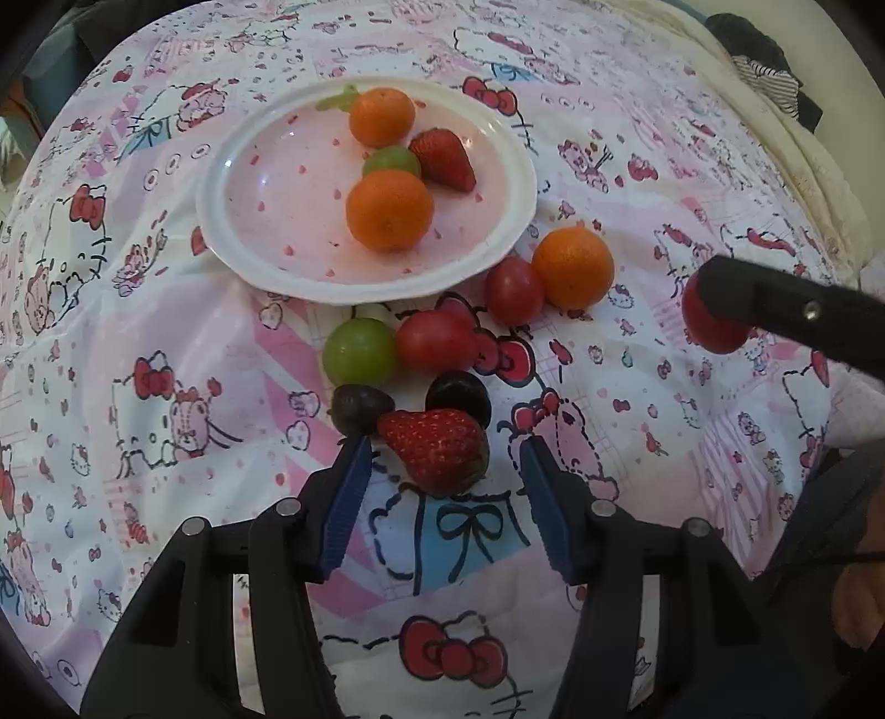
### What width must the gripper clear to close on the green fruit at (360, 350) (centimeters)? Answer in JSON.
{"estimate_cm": 3.0}

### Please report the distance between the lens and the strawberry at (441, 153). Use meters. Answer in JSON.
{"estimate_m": 0.173}

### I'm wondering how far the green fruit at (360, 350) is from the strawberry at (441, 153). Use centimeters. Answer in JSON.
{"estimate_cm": 12.6}

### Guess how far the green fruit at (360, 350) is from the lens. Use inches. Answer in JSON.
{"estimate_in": 5.3}

